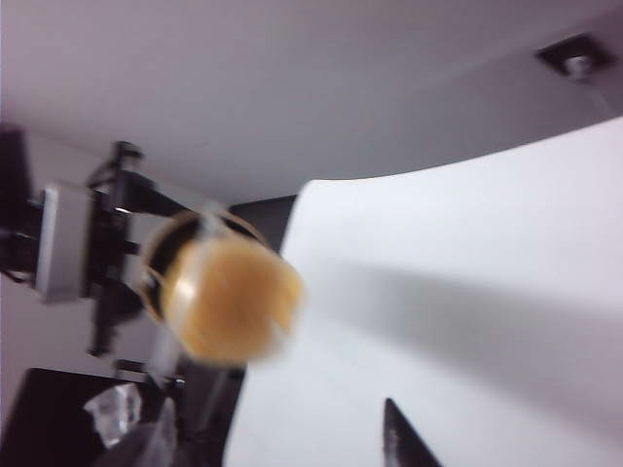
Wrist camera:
For the surface at 197,49 versus the surface at 311,307, the deeper object is the surface at 197,49.
Measured from the camera, the surface at 524,29 is 734 millimetres away.
The camera is separated from the surface at 408,116 by 1155 millimetres.
From the lens, the surface at 241,400 is about 674 millimetres away.
The vector from the surface at 408,116 to the surface at 241,400 has a length of 816 millimetres.
The surface at 342,326 has a depth from the camera of 497 millimetres.
The 3D distance between the surface at 397,399 and the surface at 524,29 comes to 653 millimetres.
The surface at 397,399 is at a depth of 384 millimetres.
